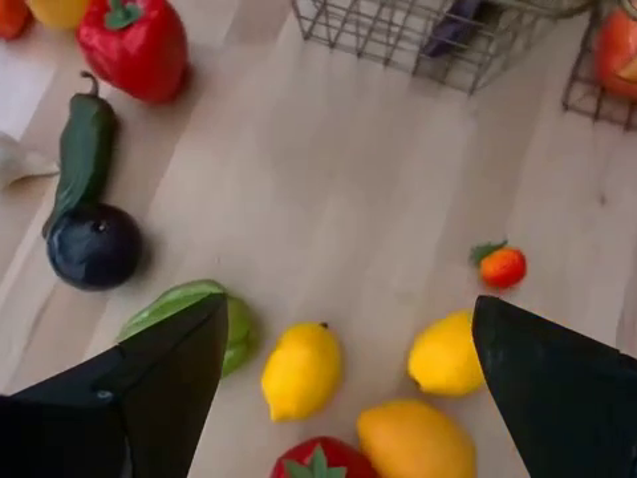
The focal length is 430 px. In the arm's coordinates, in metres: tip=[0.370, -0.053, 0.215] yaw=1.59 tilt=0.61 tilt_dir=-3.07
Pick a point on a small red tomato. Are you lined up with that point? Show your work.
Small red tomato: pixel (321, 457)
Spot straight below the gripper: (328, 344)
Error right in the picture ~ -0.006 m
Error up in the picture ~ -0.067 m
Picture right, in the arm's axes = (cos(yaw), sin(yaw)) = (cos(1.59), sin(1.59)) = (-0.019, 1.000)
Picture up, in the arm's axes = (-sin(yaw), cos(yaw)) = (-1.000, -0.019)
Move = error right * picture right + error up * picture up = -0.006 * (-0.019, 1.000) + (-0.067) * (-1.000, -0.019) = (0.067, -0.005) m
Goal = tip + move = (0.370, -0.053) + (0.067, -0.005) = (0.437, -0.058) m
Distance to move = sqrt(0.067**2 + (-0.005)**2) = 0.067 m
Lined up (within 0.02 m)? 0.067 >= 0.02, so no
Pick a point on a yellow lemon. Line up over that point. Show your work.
Yellow lemon: pixel (301, 376)
Spot straight below the gripper: (328, 344)
Error right in the picture ~ -0.018 m
Error up in the picture ~ -0.021 m
Picture right, in the arm's axes = (cos(yaw), sin(yaw)) = (cos(1.59), sin(1.59)) = (-0.019, 1.000)
Picture up, in the arm's axes = (-sin(yaw), cos(yaw)) = (-1.000, -0.019)
Move = error right * picture right + error up * picture up = -0.018 * (-0.019, 1.000) + (-0.021) * (-1.000, -0.019) = (0.021, -0.018) m
Goal = tip + move = (0.370, -0.053) + (0.021, -0.018) = (0.391, -0.071) m
Distance to move = sqrt(0.021**2 + (-0.018)**2) = 0.028 m
Lined up already (within 0.02 m)? 0.028 >= 0.02, so no
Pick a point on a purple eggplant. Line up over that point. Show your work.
Purple eggplant: pixel (451, 32)
Spot straight below the gripper: (328, 344)
Error right in the picture ~ 0.103 m
Error up in the picture ~ 0.243 m
Picture right, in the arm's axes = (cos(yaw), sin(yaw)) = (cos(1.59), sin(1.59)) = (-0.019, 1.000)
Picture up, in the arm's axes = (-sin(yaw), cos(yaw)) = (-1.000, -0.019)
Move = error right * picture right + error up * picture up = 0.103 * (-0.019, 1.000) + 0.243 * (-1.000, -0.019) = (-0.245, 0.098) m
Goal = tip + move = (0.370, -0.053) + (-0.245, 0.098) = (0.125, 0.045) m
Distance to move = sqrt((-0.245)**2 + 0.098**2) = 0.264 m
Lined up already (within 0.02 m)? 0.264 >= 0.02, so no
